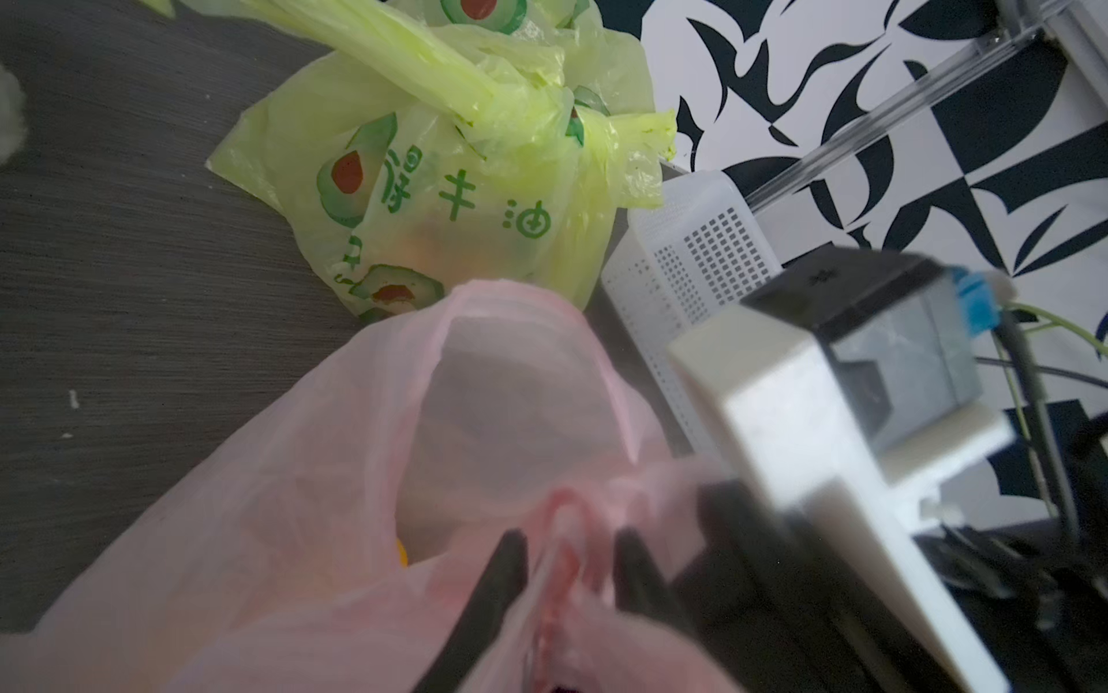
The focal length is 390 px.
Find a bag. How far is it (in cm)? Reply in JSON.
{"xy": [448, 157], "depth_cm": 16.8}
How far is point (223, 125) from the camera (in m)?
0.286
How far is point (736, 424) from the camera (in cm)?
6.6
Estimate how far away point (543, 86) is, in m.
0.174
